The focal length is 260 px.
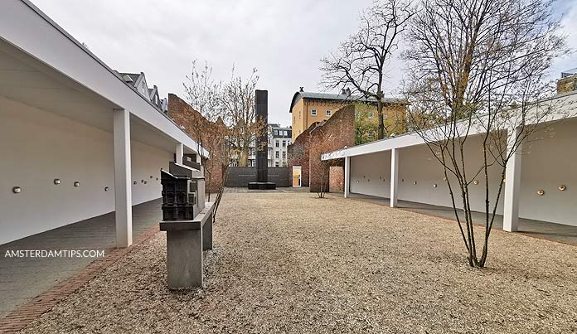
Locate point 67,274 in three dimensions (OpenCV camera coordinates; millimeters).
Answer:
(-3063, 1494, 3574)

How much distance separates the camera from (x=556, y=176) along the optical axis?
7242 mm

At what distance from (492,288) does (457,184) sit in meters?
8.26

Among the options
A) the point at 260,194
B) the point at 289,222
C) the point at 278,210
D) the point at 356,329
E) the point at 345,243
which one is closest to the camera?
the point at 356,329

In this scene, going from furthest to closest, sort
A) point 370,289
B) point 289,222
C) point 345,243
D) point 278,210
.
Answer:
point 278,210 > point 289,222 > point 345,243 > point 370,289

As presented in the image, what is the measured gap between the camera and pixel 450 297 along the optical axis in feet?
10.0

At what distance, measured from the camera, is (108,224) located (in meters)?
6.68

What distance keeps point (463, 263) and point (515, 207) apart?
12.1ft

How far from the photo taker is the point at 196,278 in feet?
10.6

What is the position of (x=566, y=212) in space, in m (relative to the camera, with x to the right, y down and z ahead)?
(7.69, 1.26, 7.12)

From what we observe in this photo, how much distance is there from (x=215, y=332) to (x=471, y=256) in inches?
155

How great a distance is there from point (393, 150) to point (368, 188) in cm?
667

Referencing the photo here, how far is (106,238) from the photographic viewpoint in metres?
5.38

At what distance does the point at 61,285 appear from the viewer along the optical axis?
3221 mm

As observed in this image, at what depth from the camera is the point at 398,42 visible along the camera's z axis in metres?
17.0

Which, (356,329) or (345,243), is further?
(345,243)

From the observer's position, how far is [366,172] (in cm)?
1753

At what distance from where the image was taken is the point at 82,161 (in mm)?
7051

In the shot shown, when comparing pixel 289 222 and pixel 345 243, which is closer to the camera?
pixel 345 243

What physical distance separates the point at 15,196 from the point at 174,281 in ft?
14.2

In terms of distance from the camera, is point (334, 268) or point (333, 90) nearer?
point (334, 268)

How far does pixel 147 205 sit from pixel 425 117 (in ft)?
35.1

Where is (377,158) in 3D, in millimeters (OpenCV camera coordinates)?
(5522, -514, 15977)
